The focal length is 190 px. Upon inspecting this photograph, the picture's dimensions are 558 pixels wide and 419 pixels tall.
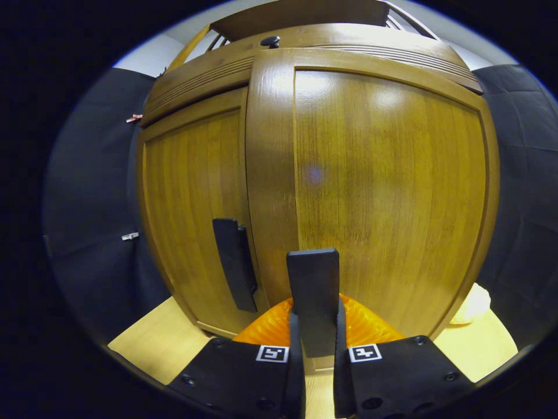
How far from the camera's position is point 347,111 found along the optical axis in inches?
4.10

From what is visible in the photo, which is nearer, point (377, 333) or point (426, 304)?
point (377, 333)

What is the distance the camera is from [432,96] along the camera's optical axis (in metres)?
0.08

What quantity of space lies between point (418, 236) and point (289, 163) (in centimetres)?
11.8

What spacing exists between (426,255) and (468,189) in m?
0.08

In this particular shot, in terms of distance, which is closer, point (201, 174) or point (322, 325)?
point (322, 325)

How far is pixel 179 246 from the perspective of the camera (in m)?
0.19

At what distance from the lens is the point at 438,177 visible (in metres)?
0.10

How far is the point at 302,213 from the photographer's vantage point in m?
0.12

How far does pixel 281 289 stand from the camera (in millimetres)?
132

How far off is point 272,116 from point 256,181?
0.05 metres

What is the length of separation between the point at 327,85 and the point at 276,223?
0.12 metres

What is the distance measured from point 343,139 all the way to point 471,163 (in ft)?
0.39

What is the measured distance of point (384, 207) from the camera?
11.6cm

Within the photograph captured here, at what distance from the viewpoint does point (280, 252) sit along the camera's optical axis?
0.413 feet

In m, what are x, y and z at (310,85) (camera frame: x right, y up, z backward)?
(0.017, 0.100, -0.104)

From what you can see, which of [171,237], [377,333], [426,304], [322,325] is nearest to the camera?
[377,333]

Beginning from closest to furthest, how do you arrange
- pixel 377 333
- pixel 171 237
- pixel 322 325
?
pixel 377 333
pixel 322 325
pixel 171 237

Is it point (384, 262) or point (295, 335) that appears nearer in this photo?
point (295, 335)

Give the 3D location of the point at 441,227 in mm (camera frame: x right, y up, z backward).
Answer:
(132, -17, -110)

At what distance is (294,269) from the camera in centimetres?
9.7

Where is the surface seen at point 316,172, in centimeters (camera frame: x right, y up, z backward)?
(2.4, 2.7, -11.7)

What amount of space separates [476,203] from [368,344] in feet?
0.53
